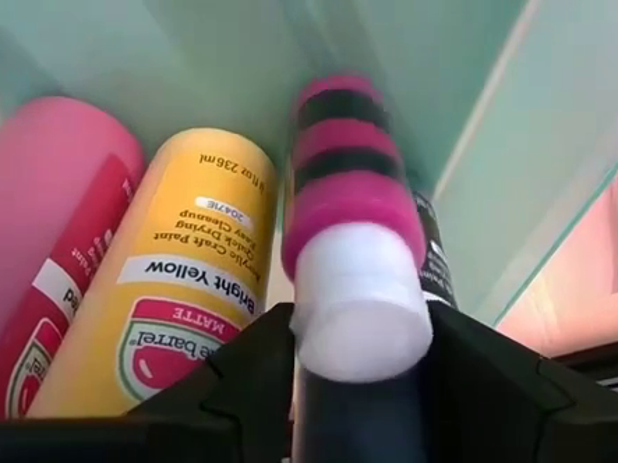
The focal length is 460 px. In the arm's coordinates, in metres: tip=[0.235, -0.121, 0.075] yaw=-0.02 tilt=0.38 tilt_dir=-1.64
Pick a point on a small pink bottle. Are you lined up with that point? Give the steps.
Small pink bottle: pixel (350, 209)
Going straight down, the gripper lands at: (369, 326)
Offset right in the picture ≈ -0.005 m
Offset up in the picture ≈ 0.029 m
Picture right, in the arm's axes = (cos(yaw), sin(yaw)) = (cos(-0.02), sin(-0.02)) = (1.000, -0.020)
Picture up, in the arm's axes = (-sin(yaw), cos(yaw)) = (0.020, 1.000)
Move = offset right · picture right + offset up · picture up = -0.005 · (1.000, -0.020) + 0.029 · (0.020, 1.000) = (-0.004, 0.029) m
Goal = tip + move = (0.235, -0.121) + (-0.004, 0.029) = (0.231, -0.092) m
Distance to move = √((-0.004)² + 0.029²) = 0.029 m
Lined up (within 0.02 m)? 0.029 ≥ 0.02, so no
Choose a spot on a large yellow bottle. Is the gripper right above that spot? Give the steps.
Large yellow bottle: pixel (161, 301)
Going straight down, the gripper lands at: (369, 326)
Offset right in the picture ≈ -0.049 m
Offset up in the picture ≈ 0.006 m
Picture right, in the arm's axes = (cos(yaw), sin(yaw)) = (cos(-0.02), sin(-0.02)) = (1.000, -0.020)
Picture up, in the arm's axes = (-sin(yaw), cos(yaw)) = (0.020, 1.000)
Move = offset right · picture right + offset up · picture up = -0.049 · (1.000, -0.020) + 0.006 · (0.020, 1.000) = (-0.049, 0.007) m
Goal = tip + move = (0.235, -0.121) + (-0.049, 0.007) = (0.186, -0.114) m
Distance to move = √((-0.049)² + 0.007²) = 0.049 m
Lined up (within 0.02 m)? 0.049 ≥ 0.02, so no
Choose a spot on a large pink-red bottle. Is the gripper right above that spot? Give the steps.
Large pink-red bottle: pixel (2, 265)
Going straight down, the gripper lands at: (369, 326)
Offset right in the picture ≈ -0.088 m
Offset up in the picture ≈ 0.011 m
Picture right, in the arm's axes = (cos(yaw), sin(yaw)) = (cos(-0.02), sin(-0.02)) = (1.000, -0.020)
Picture up, in the arm's axes = (-sin(yaw), cos(yaw)) = (0.020, 1.000)
Move = offset right · picture right + offset up · picture up = -0.088 · (1.000, -0.020) + 0.011 · (0.020, 1.000) = (-0.088, 0.013) m
Goal = tip + move = (0.235, -0.121) + (-0.088, 0.013) = (0.147, -0.108) m
Distance to move = √((-0.088)² + 0.013²) = 0.089 m
Lined up (within 0.02 m)? 0.089 ≥ 0.02, so no
